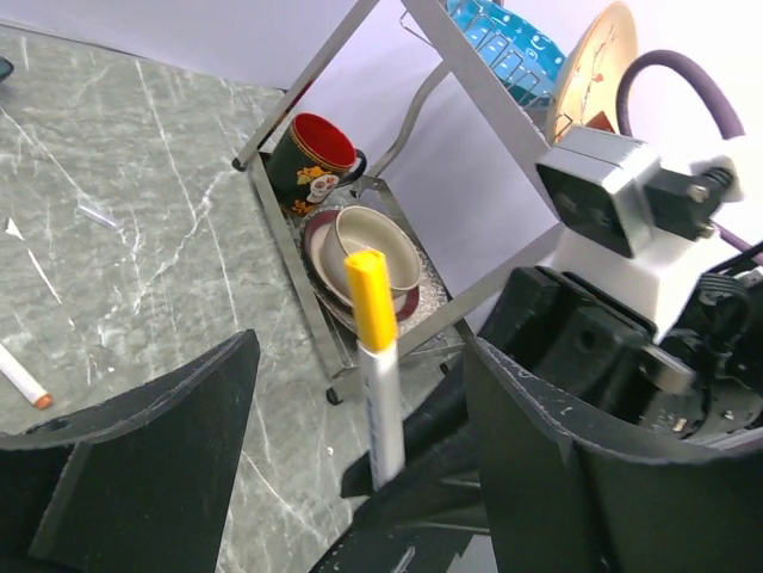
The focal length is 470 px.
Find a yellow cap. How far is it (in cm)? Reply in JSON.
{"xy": [366, 265], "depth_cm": 13.8}
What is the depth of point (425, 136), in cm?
88.7
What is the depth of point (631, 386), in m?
0.168
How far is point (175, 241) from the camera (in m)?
0.551
